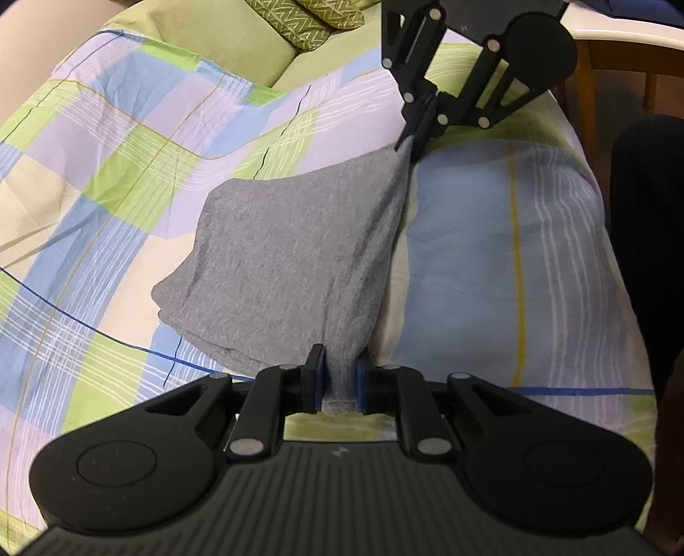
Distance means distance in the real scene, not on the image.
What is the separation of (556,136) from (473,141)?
2.24 inches

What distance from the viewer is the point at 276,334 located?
0.555 feet

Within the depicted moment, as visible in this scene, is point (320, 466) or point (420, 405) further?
point (420, 405)

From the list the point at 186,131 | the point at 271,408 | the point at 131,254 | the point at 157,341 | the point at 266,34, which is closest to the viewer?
the point at 271,408

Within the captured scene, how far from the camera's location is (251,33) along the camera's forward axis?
690mm

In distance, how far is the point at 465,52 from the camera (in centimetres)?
22.7

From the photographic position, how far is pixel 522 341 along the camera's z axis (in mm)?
110

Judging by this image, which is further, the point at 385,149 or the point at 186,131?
the point at 186,131

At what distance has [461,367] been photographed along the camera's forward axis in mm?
119

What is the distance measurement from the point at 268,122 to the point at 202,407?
465 millimetres

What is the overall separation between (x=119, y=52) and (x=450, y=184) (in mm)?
691

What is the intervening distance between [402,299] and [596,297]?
93 millimetres

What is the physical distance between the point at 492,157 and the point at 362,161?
0.098m

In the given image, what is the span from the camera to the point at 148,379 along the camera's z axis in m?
0.276

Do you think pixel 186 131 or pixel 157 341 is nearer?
pixel 157 341

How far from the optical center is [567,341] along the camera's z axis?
0.101m

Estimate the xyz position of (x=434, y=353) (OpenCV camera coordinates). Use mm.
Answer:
(38, 32, 129)

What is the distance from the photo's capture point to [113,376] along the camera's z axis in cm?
32.3

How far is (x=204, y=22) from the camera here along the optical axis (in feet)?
1.821

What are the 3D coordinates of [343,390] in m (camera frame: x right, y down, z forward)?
(-0.001, 0.047, 0.131)

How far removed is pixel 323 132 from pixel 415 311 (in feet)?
0.787

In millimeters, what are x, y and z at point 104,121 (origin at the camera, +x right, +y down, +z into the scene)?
(-419, -273, 388)

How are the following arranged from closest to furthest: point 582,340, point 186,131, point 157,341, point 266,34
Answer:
point 582,340 → point 157,341 → point 186,131 → point 266,34
